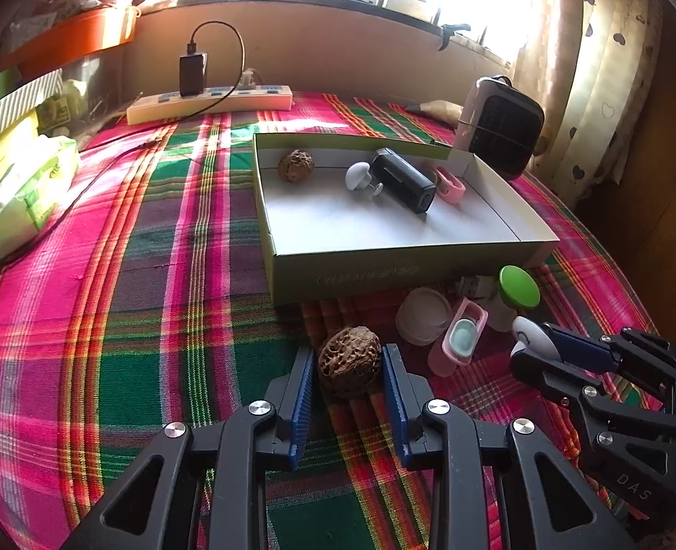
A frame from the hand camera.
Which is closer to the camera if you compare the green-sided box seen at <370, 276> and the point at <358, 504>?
the point at <358, 504>
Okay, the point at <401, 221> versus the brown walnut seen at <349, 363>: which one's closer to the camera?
the brown walnut seen at <349, 363>
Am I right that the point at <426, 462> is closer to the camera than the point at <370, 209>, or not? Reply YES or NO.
YES
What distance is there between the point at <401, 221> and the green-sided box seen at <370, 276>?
about 8.6 cm
